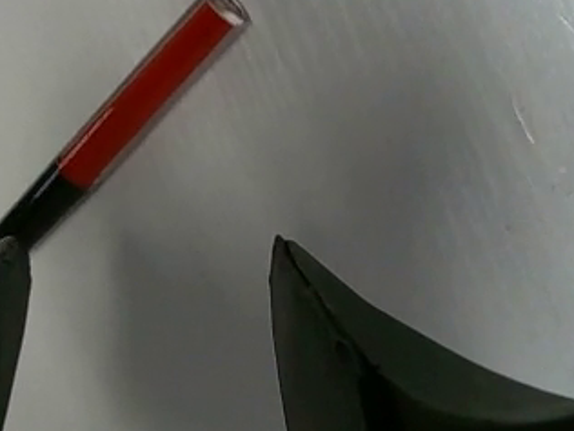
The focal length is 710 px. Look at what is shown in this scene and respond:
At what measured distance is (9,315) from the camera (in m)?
0.129

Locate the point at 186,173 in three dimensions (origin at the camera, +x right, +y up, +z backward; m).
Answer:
(-0.028, 0.011, -0.193)

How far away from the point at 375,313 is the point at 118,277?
0.119 metres

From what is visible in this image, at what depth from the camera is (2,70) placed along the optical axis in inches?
7.88

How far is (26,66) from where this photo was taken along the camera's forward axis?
0.198m

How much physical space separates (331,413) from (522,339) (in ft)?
0.314

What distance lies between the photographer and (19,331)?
0.137m

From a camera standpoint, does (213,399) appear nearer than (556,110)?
No

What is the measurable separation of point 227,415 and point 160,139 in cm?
8.3

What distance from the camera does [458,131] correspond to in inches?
6.71

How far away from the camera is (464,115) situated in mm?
169

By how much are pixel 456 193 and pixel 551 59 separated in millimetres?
36

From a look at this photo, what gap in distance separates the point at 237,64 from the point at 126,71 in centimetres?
3.2

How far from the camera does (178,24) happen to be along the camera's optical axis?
0.573ft

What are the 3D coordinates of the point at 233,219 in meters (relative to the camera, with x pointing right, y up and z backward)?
(-0.015, -0.001, -0.193)

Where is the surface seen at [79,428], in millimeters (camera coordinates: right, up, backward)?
(-68, -70, -228)

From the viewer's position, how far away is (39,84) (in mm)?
198

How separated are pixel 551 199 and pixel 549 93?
0.078ft

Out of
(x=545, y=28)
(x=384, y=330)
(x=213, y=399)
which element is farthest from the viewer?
(x=213, y=399)

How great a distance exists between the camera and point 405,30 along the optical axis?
6.58 inches

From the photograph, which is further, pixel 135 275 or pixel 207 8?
pixel 135 275

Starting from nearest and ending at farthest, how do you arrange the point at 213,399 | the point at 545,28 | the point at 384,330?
the point at 384,330 < the point at 545,28 < the point at 213,399

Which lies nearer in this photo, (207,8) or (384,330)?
(384,330)
